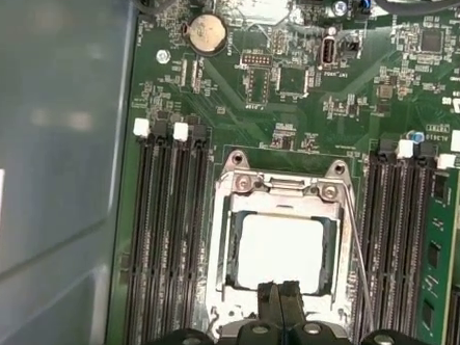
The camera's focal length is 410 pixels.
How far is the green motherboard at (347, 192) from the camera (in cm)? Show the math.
Actual size: about 17.9 cm
Edges: (347, 328), (349, 0)
Size in the image = sqrt((349 - 347)^2 + (328 - 0)^2) = 328 px
Depth = focal length * actual size / size in the image = 410 * 17.9 / 328 = 22.4 cm
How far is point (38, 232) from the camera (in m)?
0.150
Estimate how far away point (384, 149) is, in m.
0.206
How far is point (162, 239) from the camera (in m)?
0.224
